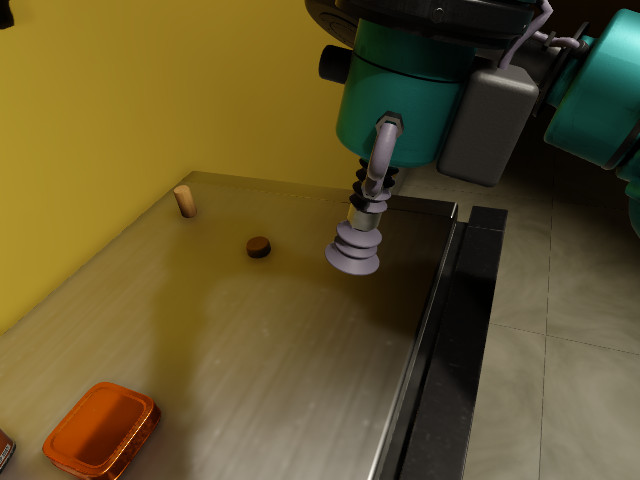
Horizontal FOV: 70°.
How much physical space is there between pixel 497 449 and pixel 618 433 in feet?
1.070

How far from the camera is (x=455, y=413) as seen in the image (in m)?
0.393

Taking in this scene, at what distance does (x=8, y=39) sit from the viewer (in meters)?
0.489

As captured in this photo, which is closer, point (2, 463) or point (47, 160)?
point (2, 463)

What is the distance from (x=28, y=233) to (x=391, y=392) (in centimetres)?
45.8

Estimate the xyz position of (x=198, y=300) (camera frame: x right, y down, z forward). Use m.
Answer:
(-0.143, 0.071, 0.535)

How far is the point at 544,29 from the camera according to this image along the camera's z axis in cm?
267.8

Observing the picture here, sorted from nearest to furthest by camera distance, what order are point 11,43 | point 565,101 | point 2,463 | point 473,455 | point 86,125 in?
point 565,101, point 2,463, point 11,43, point 86,125, point 473,455

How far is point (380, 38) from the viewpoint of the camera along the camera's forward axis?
0.138 metres

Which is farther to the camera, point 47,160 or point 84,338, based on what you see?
point 47,160

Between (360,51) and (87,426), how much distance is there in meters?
0.403

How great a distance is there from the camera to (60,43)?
54.3 cm

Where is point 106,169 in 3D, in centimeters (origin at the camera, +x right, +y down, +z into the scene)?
(-29.8, -9.8, 63.3)

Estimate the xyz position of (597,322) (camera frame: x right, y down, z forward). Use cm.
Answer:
(92.1, 27.4, 150.7)

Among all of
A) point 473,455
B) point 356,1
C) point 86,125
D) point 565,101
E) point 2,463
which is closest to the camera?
point 356,1

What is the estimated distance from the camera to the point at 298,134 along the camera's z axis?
3.816ft

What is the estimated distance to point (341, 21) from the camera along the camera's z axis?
1.201 ft

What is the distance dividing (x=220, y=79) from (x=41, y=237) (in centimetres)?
43.2

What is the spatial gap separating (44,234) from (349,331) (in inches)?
15.60

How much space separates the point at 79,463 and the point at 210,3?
0.714 metres

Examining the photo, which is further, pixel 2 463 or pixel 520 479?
pixel 520 479

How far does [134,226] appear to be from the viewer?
675mm

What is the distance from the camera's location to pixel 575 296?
5.263ft
